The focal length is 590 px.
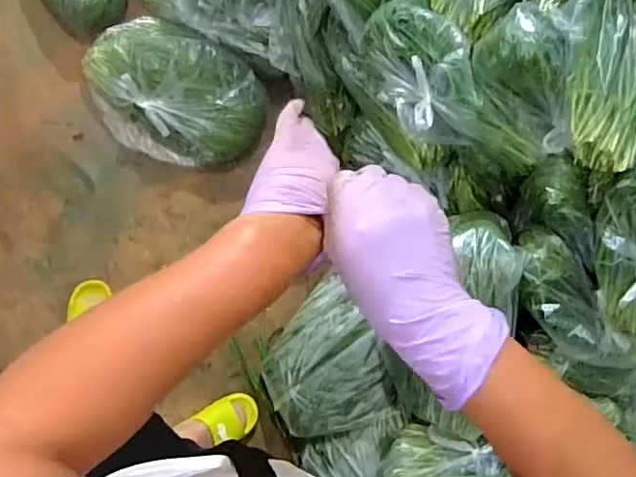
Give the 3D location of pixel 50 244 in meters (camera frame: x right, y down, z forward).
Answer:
(-0.527, 0.015, 1.089)

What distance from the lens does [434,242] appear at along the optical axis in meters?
0.334

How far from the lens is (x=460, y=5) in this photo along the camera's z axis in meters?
0.969

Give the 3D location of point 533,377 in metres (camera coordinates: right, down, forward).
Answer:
(0.121, 0.077, 0.309)

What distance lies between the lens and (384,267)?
324mm

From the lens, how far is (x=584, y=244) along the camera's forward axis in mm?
953

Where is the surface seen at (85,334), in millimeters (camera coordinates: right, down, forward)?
(-118, 50, 283)

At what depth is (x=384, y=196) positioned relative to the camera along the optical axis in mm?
331

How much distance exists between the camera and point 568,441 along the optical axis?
295 mm

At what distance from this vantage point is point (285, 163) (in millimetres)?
400

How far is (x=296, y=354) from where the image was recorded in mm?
1092

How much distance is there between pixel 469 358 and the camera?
12.45 inches
